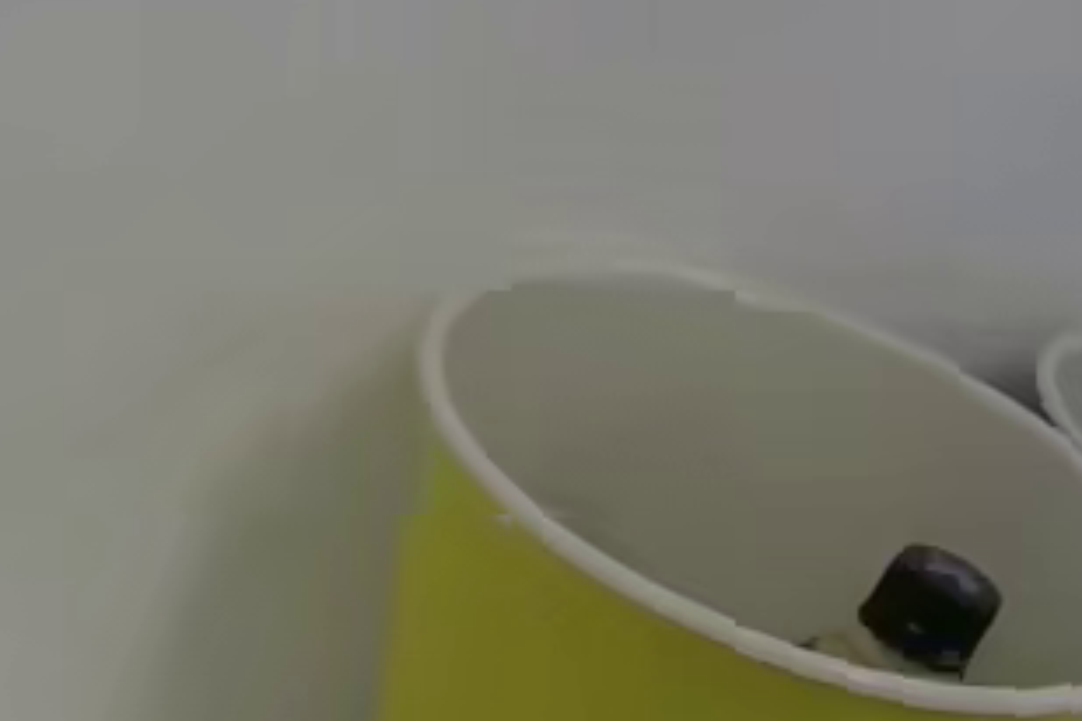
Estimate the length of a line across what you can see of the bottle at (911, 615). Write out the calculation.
True size ≈ 3.5 cm
Endpoints: (869, 594), (975, 647)
Size in pixels = √((975 − 869)² + (647 − 594)²) = 119 px
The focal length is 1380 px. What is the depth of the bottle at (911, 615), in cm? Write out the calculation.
Distance from the camera = focal length × true size ÷ size in pixels = 1380 × 3.5 ÷ 119 = 40.6 cm
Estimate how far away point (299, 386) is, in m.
0.430
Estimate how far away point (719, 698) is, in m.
0.295
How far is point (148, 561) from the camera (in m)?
0.453
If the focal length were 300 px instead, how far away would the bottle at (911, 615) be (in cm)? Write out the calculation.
Distance from the camera = focal length × true size ÷ size in pixels = 300 × 3.5 ÷ 119 = 8.8 cm
